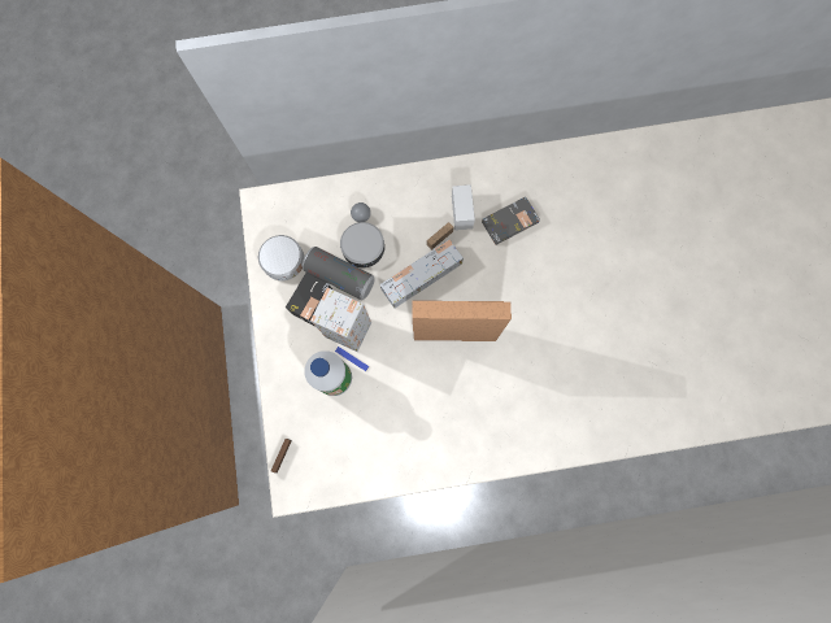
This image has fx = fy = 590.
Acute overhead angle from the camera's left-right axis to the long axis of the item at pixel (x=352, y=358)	33°
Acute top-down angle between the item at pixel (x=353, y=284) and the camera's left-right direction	28°
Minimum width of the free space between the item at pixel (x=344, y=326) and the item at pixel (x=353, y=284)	27 millimetres
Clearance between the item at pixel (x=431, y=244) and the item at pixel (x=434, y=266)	11 millimetres
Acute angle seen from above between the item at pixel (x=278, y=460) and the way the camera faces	26°
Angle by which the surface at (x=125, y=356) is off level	90°
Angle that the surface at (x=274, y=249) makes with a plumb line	90°
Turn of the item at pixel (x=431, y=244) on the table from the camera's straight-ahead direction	52°
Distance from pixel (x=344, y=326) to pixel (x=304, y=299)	150 millimetres
